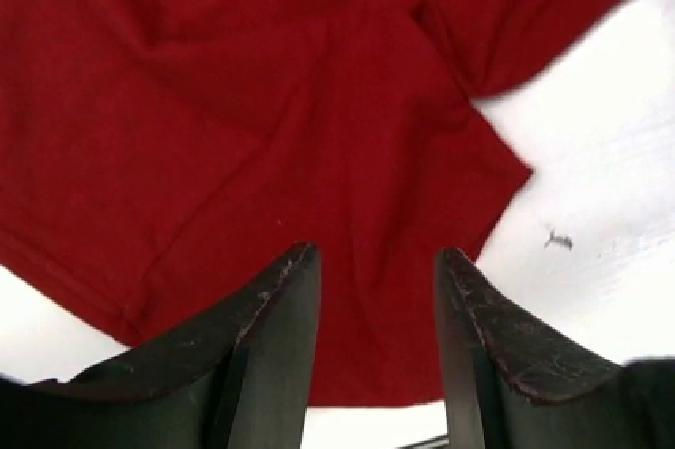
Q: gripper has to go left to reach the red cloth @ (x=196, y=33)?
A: Yes.
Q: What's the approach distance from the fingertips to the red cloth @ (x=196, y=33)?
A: 0.169 m along the approach axis.
